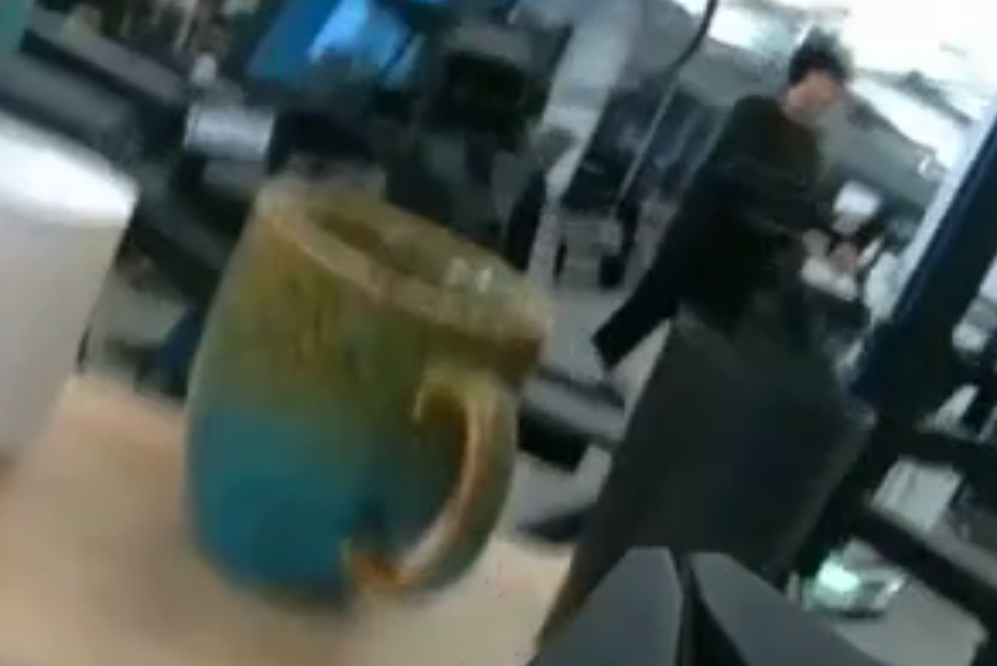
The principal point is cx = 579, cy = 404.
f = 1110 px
1. Estimate the camera-relative 3D coordinates of the glazed mug. Units: cm. Axes: x right, y down, z forward.
(-5.5, -2.2, 30.4)
